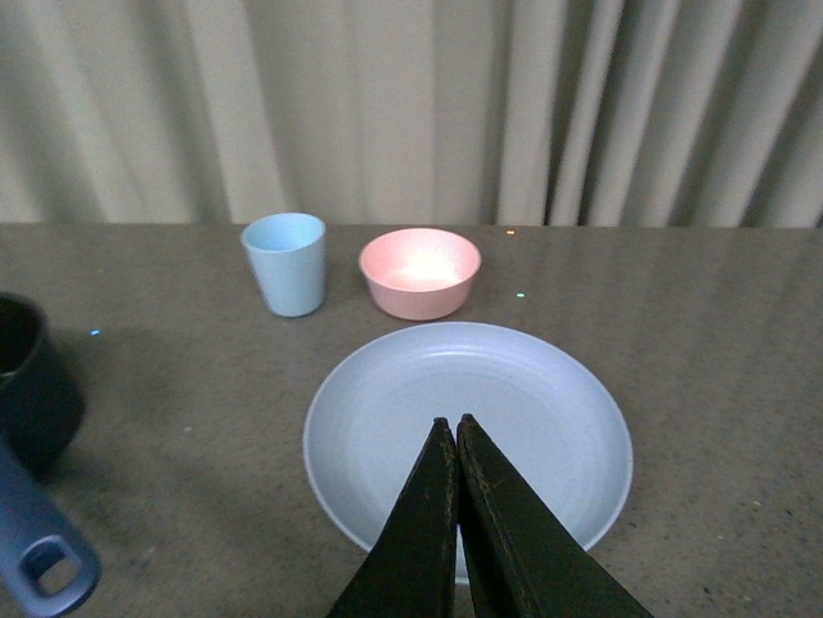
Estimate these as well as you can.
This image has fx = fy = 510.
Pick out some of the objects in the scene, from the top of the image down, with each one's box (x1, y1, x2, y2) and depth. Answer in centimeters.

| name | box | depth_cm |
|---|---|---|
| gray curtain | [0, 0, 823, 227] | 58.6 |
| light blue cup | [240, 212, 325, 317] | 45.2 |
| pink bowl | [359, 228, 481, 321] | 56.3 |
| white plate | [303, 322, 633, 551] | 38.3 |

